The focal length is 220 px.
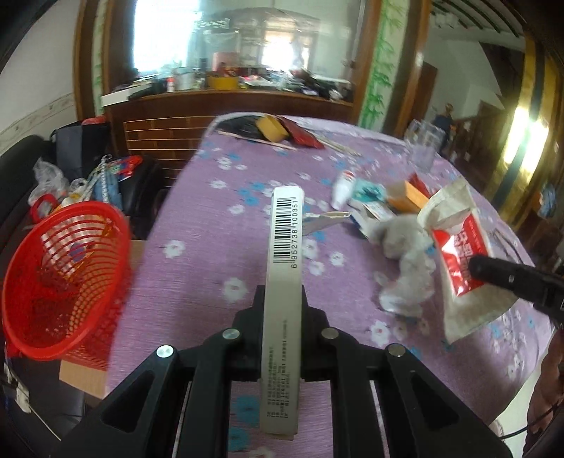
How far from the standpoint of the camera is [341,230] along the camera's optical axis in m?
0.277

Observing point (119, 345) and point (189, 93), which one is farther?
point (189, 93)

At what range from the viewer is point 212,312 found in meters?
0.173

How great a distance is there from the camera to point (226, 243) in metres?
0.235

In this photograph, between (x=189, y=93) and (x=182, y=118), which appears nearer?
(x=189, y=93)

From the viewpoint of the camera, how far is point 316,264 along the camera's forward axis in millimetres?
229

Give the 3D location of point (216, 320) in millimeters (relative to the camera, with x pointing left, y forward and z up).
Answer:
(54, 169, -72)

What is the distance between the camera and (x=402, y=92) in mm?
757

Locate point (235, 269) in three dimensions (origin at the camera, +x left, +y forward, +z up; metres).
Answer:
(0.044, 0.211, -0.034)

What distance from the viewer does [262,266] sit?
220 millimetres

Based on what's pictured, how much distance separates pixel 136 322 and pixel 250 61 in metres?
1.054

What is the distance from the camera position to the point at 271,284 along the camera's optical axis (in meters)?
0.088

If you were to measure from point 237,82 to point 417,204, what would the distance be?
0.827m

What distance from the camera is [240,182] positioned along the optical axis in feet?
1.085

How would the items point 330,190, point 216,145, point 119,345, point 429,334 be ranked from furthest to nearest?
1. point 216,145
2. point 330,190
3. point 429,334
4. point 119,345

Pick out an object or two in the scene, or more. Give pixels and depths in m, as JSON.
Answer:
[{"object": "purple desk", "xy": [212, 275], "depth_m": 0.202}, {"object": "flat box", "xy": [284, 282], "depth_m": 0.087}]

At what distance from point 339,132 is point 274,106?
11.83 inches

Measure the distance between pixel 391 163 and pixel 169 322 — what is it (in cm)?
60.5
